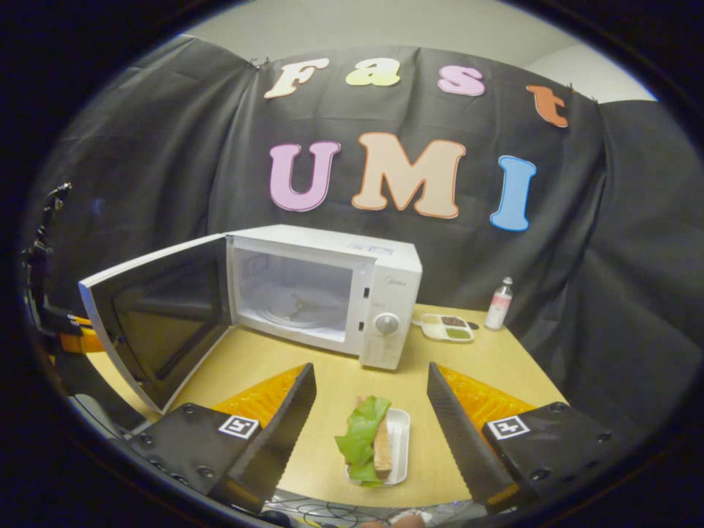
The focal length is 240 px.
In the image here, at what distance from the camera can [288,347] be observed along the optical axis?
523 mm

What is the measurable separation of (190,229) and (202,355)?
0.880 meters

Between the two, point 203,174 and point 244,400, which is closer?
point 244,400

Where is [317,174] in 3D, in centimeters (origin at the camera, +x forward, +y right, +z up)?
(84.2, -14.2, 39.1)

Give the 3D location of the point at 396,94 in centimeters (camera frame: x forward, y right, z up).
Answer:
(69.4, 15.2, 78.6)

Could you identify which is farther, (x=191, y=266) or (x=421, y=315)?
(x=421, y=315)

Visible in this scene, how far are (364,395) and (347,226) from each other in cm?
65.6

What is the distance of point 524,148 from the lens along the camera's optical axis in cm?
62.2

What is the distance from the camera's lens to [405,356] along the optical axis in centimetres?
54.0

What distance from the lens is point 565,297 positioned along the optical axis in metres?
0.714

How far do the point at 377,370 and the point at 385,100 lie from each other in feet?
3.446

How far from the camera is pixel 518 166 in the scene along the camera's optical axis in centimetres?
65.1

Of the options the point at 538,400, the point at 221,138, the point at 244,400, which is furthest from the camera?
the point at 221,138

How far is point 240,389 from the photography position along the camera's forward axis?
0.352 meters

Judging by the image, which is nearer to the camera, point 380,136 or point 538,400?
point 538,400

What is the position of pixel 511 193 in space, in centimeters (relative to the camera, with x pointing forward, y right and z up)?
(68.9, 58.8, 30.7)

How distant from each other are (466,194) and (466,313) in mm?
516

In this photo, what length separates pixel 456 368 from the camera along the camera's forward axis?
0.485 metres

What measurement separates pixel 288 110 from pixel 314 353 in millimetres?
1090

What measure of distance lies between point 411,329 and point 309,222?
58.6 cm

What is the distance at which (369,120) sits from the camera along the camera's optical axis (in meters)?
0.746

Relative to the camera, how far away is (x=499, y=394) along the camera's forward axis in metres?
0.087

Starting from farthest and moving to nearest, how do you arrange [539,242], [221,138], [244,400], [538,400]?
[221,138]
[539,242]
[538,400]
[244,400]
